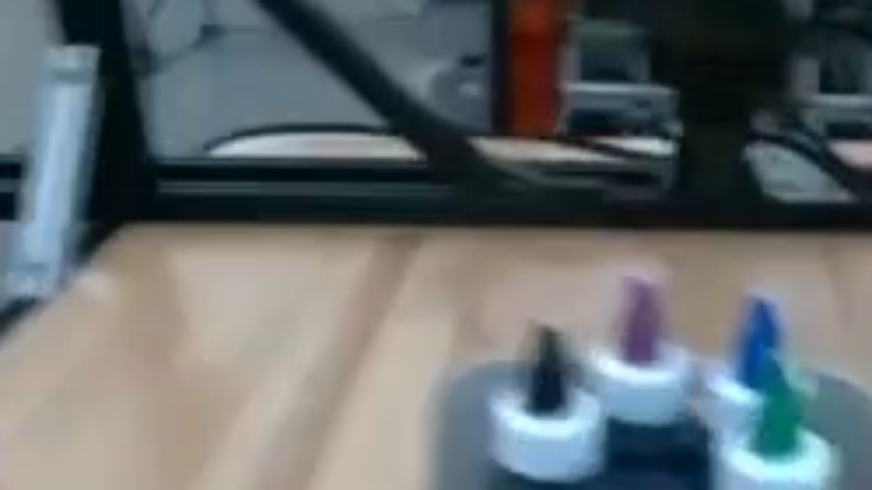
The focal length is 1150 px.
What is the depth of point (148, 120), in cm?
68.1
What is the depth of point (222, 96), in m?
3.332
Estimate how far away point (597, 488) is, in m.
0.312
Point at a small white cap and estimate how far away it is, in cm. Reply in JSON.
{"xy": [544, 439], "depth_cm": 29.8}
